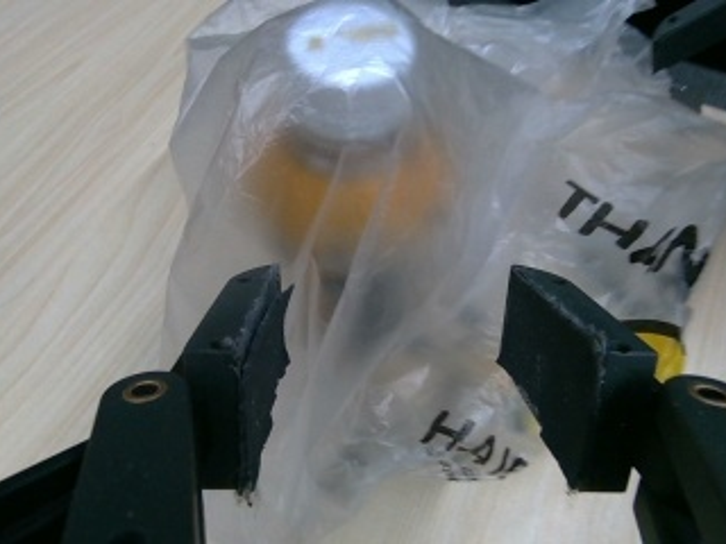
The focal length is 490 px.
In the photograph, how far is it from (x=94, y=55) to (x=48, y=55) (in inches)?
1.27

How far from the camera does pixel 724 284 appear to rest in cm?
27.8

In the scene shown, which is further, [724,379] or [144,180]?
[144,180]

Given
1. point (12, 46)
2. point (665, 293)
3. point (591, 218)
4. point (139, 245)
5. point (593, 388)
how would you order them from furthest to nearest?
point (12, 46) > point (139, 245) > point (591, 218) > point (665, 293) > point (593, 388)

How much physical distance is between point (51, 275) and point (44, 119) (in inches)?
4.86

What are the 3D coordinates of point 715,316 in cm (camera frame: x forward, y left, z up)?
(26.8, -19.0, -2.4)

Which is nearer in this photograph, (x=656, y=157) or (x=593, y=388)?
(x=593, y=388)

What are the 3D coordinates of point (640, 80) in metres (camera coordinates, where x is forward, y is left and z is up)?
(0.265, -0.149, 0.103)

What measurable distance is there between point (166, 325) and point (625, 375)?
0.727 feet

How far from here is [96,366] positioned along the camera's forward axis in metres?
0.24

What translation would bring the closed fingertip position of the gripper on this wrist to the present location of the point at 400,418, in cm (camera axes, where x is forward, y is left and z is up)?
(5.5, -0.6, -4.3)

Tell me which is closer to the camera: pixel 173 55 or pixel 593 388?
pixel 593 388

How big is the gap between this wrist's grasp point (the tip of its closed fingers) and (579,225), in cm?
16.4

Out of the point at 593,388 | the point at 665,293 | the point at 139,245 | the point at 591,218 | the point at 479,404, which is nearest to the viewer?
the point at 593,388

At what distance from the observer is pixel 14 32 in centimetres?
35.8

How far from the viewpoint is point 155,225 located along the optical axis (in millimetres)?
280

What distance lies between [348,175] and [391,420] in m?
0.09

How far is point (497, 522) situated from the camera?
213 millimetres

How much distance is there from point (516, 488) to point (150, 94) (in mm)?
325

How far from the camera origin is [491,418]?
175 millimetres

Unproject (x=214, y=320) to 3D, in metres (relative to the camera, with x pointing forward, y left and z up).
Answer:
(0.079, 0.024, -0.008)

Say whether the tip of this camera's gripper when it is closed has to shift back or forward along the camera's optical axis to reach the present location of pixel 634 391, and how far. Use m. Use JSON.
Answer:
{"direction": "back", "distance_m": 0.041}

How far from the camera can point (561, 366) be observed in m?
0.08

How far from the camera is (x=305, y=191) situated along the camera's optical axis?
0.13 m

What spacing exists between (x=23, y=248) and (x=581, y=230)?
11.69 inches

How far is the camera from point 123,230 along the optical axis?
0.28m

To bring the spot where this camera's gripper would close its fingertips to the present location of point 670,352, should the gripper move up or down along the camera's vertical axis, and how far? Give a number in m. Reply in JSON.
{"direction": "down", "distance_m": 0.024}
